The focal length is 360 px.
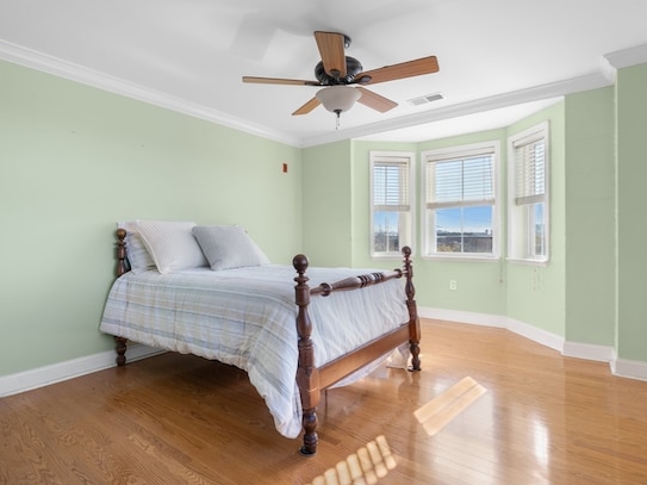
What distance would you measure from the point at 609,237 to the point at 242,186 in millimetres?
3566

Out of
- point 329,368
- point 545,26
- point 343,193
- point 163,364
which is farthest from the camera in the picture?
point 343,193

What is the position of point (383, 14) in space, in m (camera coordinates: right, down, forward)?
(0.36, -1.39, 2.24)

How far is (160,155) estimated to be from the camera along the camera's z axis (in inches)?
133

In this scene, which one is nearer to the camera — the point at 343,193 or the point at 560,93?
the point at 560,93

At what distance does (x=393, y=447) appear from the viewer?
188 cm

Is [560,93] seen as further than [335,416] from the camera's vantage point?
Yes

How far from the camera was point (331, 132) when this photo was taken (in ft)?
15.5

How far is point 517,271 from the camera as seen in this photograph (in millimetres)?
4216

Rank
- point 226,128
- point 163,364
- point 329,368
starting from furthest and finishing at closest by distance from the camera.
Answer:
point 226,128
point 163,364
point 329,368

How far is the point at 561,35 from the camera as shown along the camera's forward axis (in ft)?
8.36

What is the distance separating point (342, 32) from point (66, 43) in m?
1.91

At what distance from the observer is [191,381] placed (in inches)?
108

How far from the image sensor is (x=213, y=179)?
12.7 feet

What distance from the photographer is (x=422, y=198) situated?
491 centimetres

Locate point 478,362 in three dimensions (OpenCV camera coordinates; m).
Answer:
(1.30, 1.02, 3.16)

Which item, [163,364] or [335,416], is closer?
[335,416]

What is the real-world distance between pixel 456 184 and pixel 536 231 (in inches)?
43.4

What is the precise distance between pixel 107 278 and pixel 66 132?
47.1 inches

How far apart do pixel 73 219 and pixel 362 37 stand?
8.39ft

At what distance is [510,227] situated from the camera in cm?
430

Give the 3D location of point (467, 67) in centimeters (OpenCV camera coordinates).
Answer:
(115, -141, 298)

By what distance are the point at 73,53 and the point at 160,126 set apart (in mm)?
900
